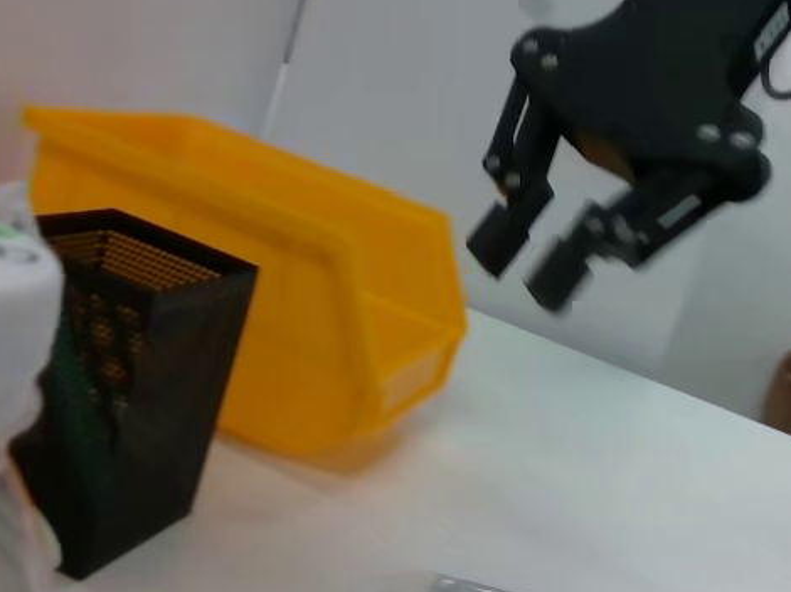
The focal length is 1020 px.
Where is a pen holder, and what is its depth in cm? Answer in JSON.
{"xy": [111, 458], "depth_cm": 34.7}
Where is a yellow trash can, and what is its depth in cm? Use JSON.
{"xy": [354, 333], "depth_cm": 45.9}
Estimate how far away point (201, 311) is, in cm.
36.5
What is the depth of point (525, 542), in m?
0.488
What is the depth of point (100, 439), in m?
0.347
